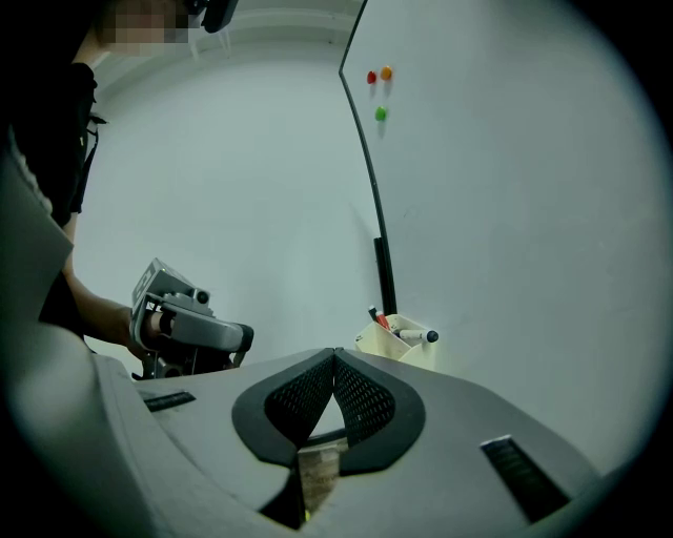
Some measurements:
What depth would a depth sensor at the camera report for pixel (x=285, y=203), in meters? Answer in JSON.
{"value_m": 0.685}
I need to know which of pixel (x=464, y=315) and pixel (x=315, y=309) is farther from the camera. Answer in JSON.
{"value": "pixel (x=315, y=309)"}
For this image, determine the depth of pixel (x=258, y=374). Use meters. Answer in JSON.
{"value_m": 0.061}
